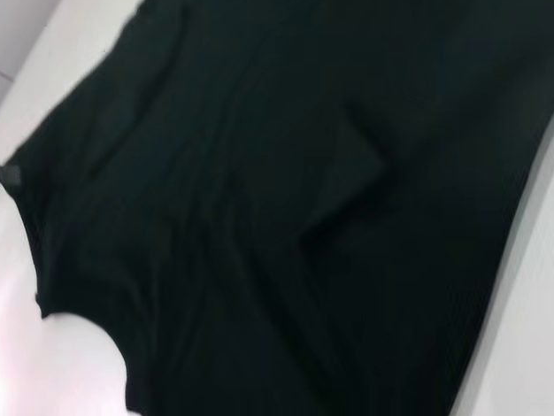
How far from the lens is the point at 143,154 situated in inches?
18.00

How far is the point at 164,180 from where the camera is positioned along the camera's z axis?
421 mm

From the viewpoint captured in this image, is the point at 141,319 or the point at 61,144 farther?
the point at 61,144

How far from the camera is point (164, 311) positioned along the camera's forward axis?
1.168 feet

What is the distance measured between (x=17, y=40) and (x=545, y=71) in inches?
32.22

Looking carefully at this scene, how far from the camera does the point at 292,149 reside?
342mm

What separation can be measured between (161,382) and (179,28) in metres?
0.328

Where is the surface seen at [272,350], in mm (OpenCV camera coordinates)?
(-3, 77, 287)

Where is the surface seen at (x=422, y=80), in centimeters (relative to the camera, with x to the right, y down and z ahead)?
(8.0, -7.1, 29.8)

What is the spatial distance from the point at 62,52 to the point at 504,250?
2.070ft

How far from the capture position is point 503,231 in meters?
0.238

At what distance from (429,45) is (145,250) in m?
0.240

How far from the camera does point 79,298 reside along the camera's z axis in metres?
0.423

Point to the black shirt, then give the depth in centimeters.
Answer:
(303, 217), 31.2 centimeters

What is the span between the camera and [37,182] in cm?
55.1

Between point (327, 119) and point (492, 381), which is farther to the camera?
point (327, 119)

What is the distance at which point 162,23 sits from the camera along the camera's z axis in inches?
21.08
